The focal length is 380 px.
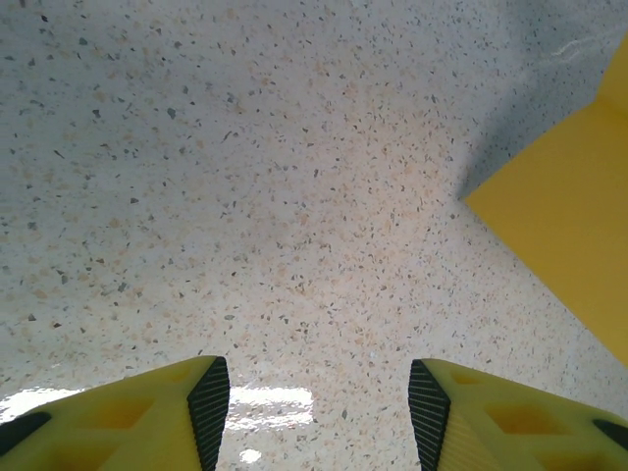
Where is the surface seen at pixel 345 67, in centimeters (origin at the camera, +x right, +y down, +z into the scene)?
(1.7, -8.9, 20.2)

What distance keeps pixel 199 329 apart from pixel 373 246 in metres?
0.10

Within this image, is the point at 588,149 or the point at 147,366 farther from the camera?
the point at 588,149

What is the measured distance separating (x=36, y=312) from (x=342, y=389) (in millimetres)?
148

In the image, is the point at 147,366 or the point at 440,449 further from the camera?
the point at 147,366

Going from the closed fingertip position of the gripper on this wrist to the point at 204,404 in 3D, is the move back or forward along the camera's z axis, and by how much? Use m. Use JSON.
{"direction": "back", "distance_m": 0.017}

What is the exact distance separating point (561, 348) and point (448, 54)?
257mm

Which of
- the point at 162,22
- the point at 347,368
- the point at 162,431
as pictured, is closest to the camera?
the point at 162,431

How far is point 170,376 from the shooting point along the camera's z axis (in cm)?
7.7

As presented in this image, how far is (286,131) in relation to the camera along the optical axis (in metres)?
0.19

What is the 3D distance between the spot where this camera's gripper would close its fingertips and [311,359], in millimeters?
109

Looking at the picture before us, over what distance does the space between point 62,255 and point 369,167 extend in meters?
0.15

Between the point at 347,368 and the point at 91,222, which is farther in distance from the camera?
the point at 347,368

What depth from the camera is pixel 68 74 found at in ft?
0.46

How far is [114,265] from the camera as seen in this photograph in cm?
15.1

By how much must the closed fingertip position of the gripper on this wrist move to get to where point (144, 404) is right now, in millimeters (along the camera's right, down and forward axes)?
(-32, -4, -25)

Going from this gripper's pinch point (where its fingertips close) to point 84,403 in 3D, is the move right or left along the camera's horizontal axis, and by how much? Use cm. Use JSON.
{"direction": "left", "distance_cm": 4.1}

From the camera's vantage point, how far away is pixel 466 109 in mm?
249

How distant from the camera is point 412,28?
0.22 m

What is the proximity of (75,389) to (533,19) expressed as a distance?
364 millimetres

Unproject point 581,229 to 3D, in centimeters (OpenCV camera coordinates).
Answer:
(14.3, -0.3, 20.3)

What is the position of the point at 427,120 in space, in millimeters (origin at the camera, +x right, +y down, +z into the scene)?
(69, -70, 232)

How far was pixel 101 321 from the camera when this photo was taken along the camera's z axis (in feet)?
0.49

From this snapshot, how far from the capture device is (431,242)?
0.24m

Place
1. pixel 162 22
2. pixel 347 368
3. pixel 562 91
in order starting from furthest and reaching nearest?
1. pixel 562 91
2. pixel 347 368
3. pixel 162 22

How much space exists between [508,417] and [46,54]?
179 millimetres

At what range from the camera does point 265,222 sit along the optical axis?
0.599ft
